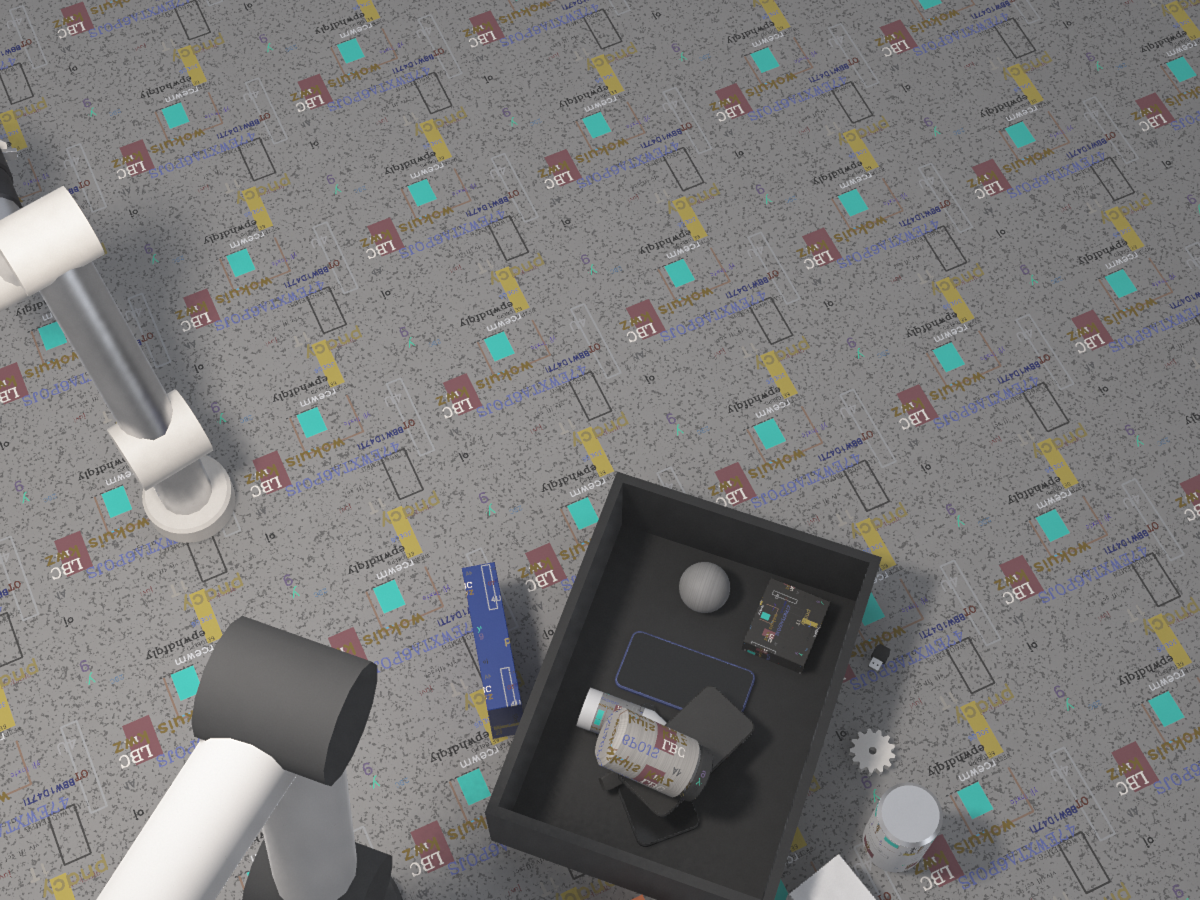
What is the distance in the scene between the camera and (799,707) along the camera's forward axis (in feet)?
6.642

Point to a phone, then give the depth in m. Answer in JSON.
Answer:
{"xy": [678, 673], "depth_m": 2.032}

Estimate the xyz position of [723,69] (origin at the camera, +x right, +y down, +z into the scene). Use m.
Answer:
(0.160, -0.493, 2.393)

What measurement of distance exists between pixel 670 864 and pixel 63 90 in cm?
125.7

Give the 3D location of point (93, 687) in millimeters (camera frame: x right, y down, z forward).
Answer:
(-559, 262, 2038)

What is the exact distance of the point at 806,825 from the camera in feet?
6.469

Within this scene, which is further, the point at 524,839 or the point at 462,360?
the point at 462,360

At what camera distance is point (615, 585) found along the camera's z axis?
6.841 ft

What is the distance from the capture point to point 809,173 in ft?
7.626

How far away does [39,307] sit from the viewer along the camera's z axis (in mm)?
2242

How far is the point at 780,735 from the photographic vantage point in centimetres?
201.1

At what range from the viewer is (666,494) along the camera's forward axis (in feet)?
6.579

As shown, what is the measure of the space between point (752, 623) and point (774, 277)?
18.21 inches

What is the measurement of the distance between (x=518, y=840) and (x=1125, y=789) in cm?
65.5

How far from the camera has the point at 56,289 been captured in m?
1.801

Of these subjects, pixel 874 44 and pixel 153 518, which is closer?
pixel 153 518

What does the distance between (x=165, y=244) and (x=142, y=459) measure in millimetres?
438

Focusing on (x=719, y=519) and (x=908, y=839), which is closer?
(x=908, y=839)
